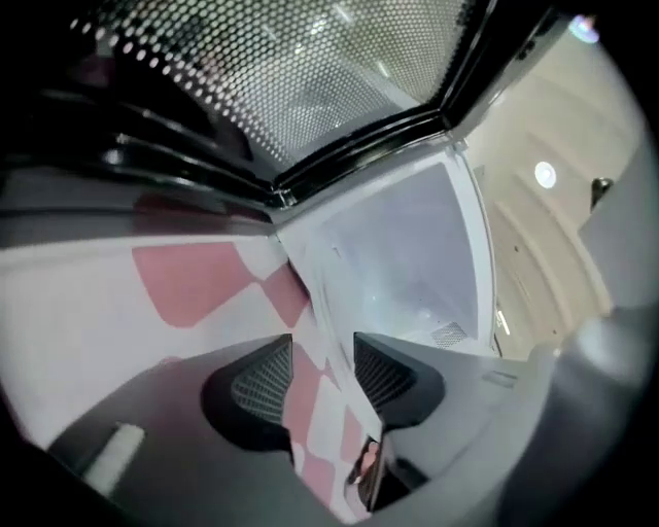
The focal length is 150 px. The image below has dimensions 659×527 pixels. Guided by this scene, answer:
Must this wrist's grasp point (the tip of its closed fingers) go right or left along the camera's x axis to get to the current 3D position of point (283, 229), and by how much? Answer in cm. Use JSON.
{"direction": "left", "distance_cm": 5.5}

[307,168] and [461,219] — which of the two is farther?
[461,219]

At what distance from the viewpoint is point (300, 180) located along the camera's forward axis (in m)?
0.109

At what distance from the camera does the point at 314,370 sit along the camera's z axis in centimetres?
15.6

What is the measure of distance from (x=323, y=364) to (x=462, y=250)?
0.228 meters

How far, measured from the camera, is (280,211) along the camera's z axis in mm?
120

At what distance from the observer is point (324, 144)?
97 mm

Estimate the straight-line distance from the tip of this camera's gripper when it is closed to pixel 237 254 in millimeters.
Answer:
105

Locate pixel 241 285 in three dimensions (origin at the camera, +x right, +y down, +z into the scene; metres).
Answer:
(-0.068, 0.020, 0.118)

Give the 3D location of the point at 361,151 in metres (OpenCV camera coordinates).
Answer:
(0.027, -0.080, 0.098)

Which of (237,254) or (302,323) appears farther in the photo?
(302,323)

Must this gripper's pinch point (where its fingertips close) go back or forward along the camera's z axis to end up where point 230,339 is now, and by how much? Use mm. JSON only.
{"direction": "back", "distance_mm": 22}

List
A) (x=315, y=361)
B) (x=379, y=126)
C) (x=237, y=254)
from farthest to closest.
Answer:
(x=315, y=361) > (x=237, y=254) > (x=379, y=126)

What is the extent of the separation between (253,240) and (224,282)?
0.062 meters

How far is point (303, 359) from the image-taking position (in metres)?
0.148

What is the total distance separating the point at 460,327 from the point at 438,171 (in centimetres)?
24.9

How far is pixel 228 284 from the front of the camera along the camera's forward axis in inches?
4.15

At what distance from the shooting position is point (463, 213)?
5.44 inches

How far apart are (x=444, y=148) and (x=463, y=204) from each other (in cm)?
6.5

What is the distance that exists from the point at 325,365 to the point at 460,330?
233mm

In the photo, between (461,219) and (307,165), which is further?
(461,219)

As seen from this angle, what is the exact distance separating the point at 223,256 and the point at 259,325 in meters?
0.064

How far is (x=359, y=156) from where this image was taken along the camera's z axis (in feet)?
0.328

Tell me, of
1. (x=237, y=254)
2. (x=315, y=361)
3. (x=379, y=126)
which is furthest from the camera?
(x=315, y=361)

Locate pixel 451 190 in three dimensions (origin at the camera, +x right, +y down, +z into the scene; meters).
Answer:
(0.142, -0.080, 0.137)

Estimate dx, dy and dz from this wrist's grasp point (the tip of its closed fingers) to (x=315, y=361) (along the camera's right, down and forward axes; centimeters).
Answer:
(-1.9, 6.5, 5.5)

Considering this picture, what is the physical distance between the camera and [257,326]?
11.6 cm
